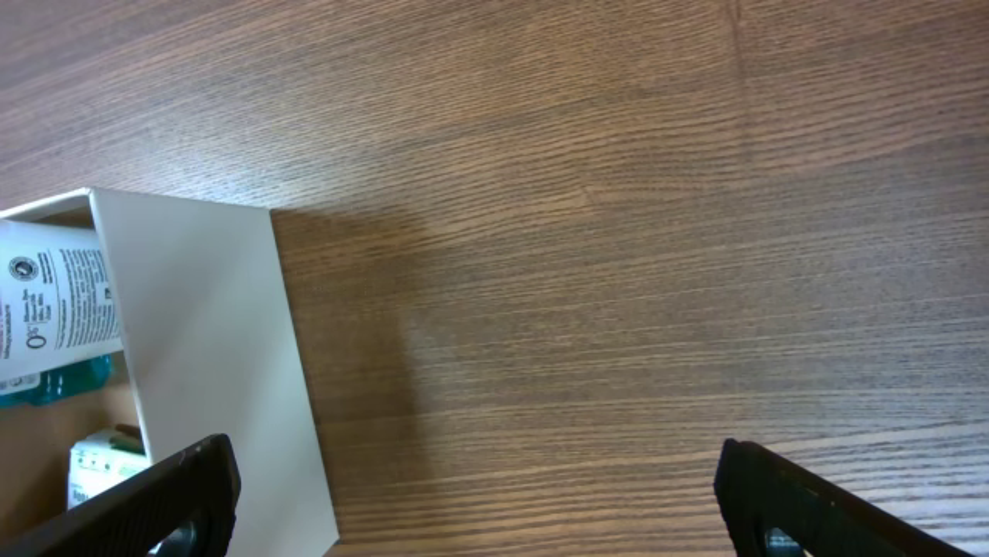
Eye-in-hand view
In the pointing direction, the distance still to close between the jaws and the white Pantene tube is 8.2 cm.
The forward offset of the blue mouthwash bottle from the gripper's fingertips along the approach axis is 13.9 cm.
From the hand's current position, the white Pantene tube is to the left.
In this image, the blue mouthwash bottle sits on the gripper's left.
